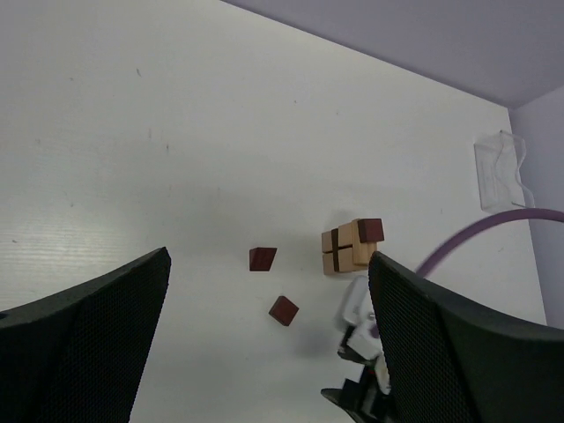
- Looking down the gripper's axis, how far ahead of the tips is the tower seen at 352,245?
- 177 mm
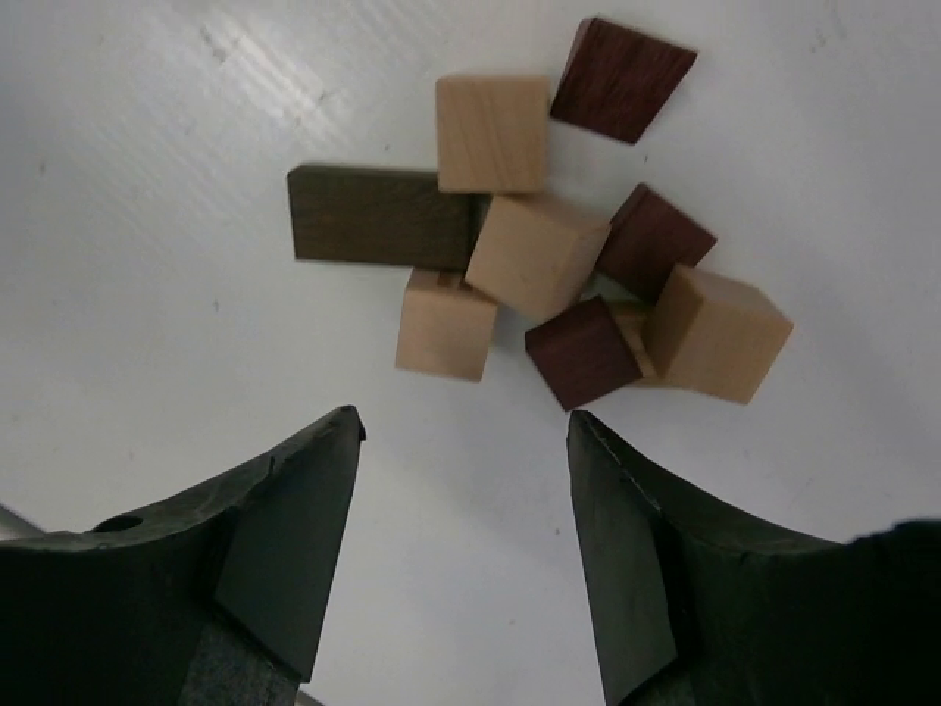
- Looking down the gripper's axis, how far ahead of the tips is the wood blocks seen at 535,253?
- 49 mm
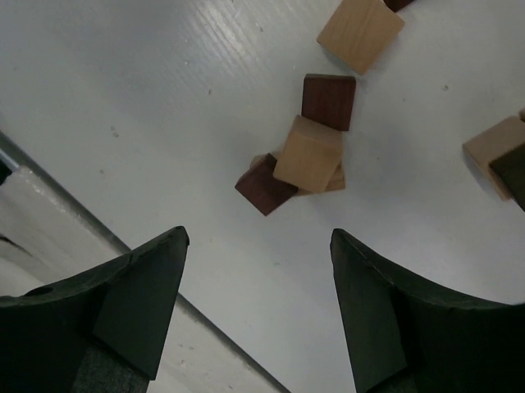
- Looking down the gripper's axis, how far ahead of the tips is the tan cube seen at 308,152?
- 47 mm
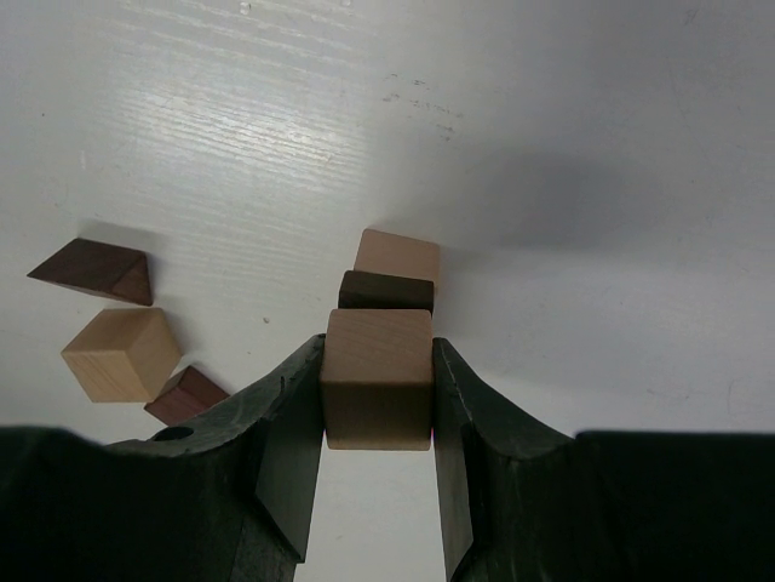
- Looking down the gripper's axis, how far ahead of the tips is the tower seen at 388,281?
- 19 mm
